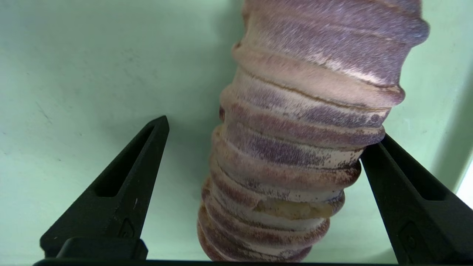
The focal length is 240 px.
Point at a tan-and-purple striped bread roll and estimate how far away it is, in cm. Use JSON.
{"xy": [295, 147], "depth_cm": 8.5}
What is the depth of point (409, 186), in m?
0.08
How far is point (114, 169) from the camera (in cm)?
8.2
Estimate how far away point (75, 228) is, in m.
0.06
